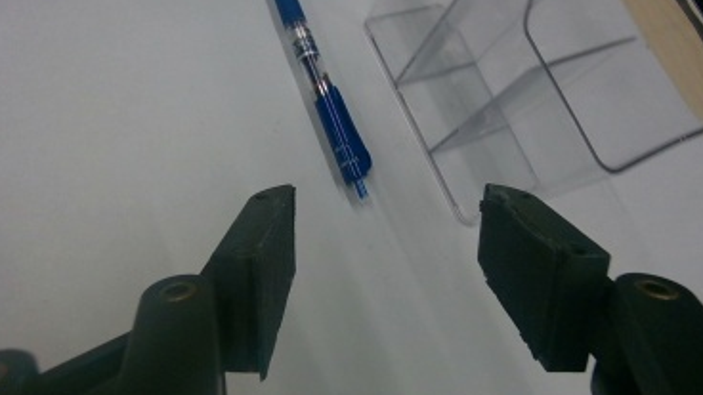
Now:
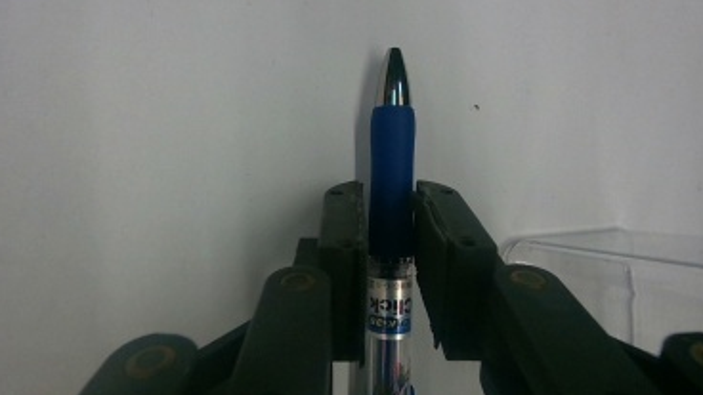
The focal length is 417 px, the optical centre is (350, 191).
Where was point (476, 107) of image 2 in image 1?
out of view
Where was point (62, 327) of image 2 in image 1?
[154, 85]
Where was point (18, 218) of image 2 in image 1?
[121, 45]
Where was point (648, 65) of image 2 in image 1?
out of view
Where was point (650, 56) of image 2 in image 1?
out of view
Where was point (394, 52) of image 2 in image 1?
out of view
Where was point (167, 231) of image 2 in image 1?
[187, 41]
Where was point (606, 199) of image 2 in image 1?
out of view
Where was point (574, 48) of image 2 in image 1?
out of view
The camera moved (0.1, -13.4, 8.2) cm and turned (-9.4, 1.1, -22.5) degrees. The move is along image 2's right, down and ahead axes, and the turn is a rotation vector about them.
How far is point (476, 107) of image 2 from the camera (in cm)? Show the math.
In image 1: out of view, so can't triangulate
Estimated depth ≈ 12.4 cm
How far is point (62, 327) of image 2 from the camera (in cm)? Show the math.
In image 1: (154, 85)
Lens distortion: small
Without the rotation = (154, 85) rotated by (9.4, -1.1, 22.5) degrees = (204, -68)
Shift in y = -68 - 327 = -395 px
Pixels from centre = -68 - 191 = -259 px
Depth = (focal length * move down - pixels from centre * move ahead) / shift = (417 * (-13.4) - (-259) * 8.2) / (-395) = (-5587.8 - (-2123.8)) / (-395) = -3464 / (-395) = 8.8 cm
